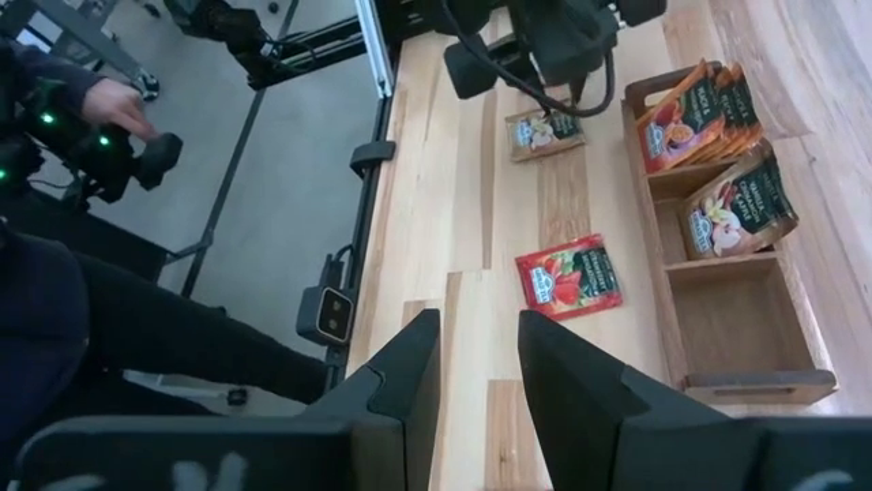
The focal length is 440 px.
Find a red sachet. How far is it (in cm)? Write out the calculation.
Location: (567, 273)
Endpoints: (524, 295), (612, 268)
Apparent size = √((612 - 524)² + (295 - 268)²) = 92 px
True size ≈ 7.4 cm
Distance = focal length · true size / apparent size = 440 · 7.4 / 92 = 35.4 cm
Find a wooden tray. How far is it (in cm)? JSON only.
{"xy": [740, 333], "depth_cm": 29.9}
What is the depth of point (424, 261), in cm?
44.2
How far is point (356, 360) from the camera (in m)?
0.422
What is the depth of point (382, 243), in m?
0.476
